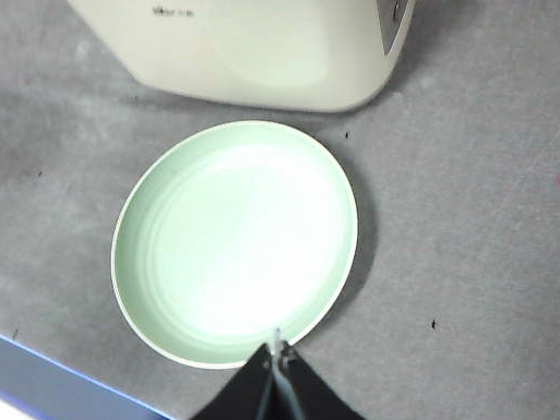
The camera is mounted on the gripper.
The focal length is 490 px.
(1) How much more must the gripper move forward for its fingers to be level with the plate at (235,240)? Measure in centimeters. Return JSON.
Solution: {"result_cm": 25.3}
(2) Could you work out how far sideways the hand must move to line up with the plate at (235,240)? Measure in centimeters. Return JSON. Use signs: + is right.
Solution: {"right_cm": -3.2}
